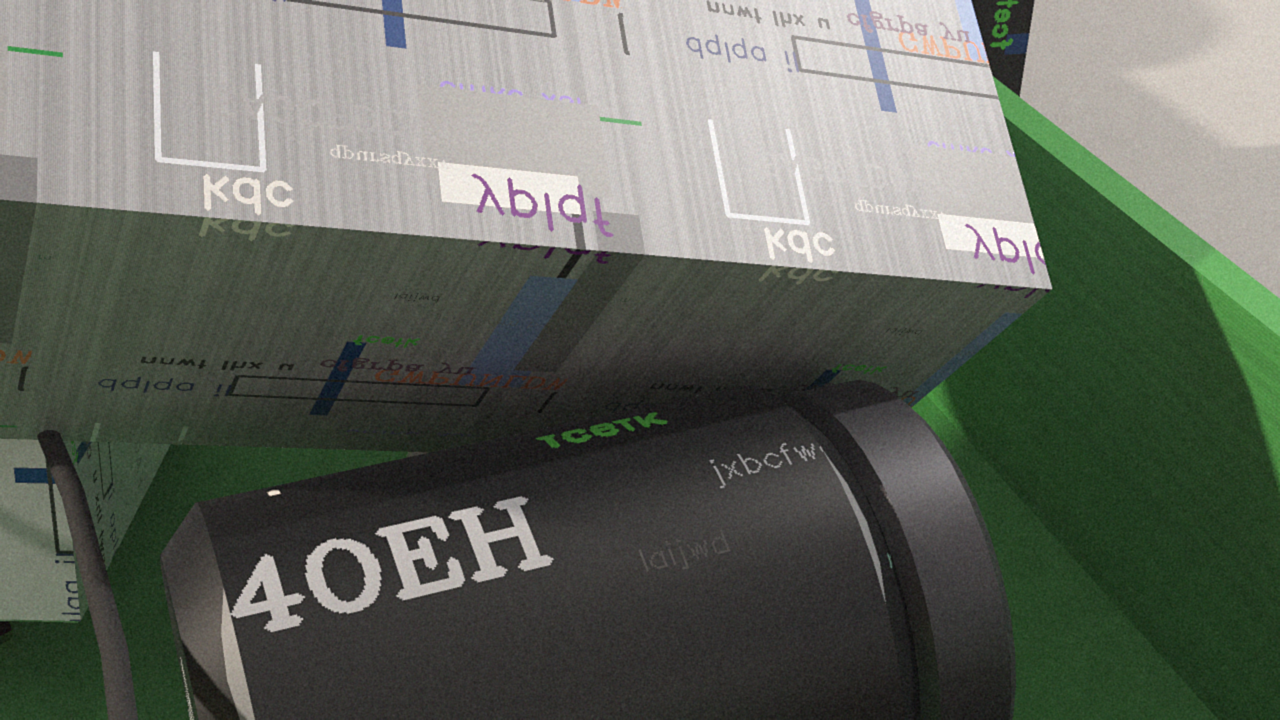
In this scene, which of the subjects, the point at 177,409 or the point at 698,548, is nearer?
the point at 698,548

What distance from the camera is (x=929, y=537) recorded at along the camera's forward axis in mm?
229

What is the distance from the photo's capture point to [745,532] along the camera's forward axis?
0.221 metres

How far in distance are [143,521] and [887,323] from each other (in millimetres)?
155

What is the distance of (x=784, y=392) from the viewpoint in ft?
0.890

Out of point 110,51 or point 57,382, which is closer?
point 110,51

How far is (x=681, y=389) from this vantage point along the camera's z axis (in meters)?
0.265

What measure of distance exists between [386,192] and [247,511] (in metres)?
0.046

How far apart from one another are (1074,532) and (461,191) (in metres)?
0.155

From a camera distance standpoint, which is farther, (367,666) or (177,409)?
(177,409)

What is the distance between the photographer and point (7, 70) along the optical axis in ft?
0.658

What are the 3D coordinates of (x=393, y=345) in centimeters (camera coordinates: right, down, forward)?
(-3.5, -0.2, 23.8)

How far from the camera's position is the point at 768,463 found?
0.751 ft

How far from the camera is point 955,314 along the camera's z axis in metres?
0.254

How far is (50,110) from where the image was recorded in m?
0.200

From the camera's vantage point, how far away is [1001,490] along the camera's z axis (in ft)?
1.107

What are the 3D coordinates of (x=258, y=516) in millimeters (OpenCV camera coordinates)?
(-49, 20, 219)

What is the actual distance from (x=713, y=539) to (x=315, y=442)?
2.94 inches

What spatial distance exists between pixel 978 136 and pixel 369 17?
0.095 m

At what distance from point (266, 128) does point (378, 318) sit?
0.105 feet

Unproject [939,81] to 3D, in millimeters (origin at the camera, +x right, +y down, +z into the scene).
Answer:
(46, -43, 263)
